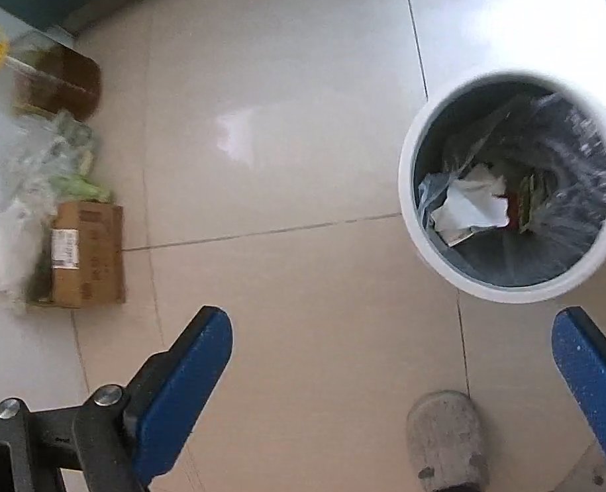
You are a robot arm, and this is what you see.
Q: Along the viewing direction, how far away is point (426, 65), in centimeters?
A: Close to 61.9 centimeters.
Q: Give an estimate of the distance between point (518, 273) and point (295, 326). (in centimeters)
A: Close to 39.7 centimeters.
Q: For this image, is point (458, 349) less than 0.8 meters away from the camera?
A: yes
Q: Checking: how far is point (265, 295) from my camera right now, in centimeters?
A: Around 70.7 centimeters.
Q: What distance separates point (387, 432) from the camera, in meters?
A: Close to 0.654 meters.
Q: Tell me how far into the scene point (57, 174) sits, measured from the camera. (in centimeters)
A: Approximately 67.6 centimeters.
